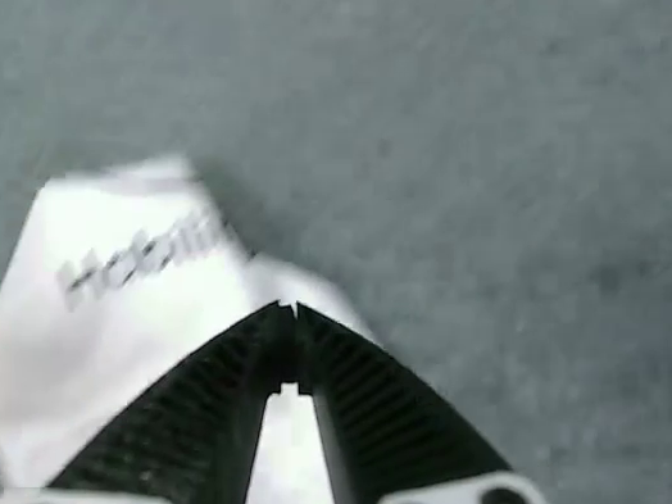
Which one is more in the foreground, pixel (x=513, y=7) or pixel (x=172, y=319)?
Pixel (x=172, y=319)
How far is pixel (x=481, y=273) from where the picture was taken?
Approx. 28.9cm
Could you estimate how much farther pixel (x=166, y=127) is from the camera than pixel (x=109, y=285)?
Approx. 8.1cm
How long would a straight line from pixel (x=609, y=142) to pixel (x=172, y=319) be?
Approx. 22.7cm
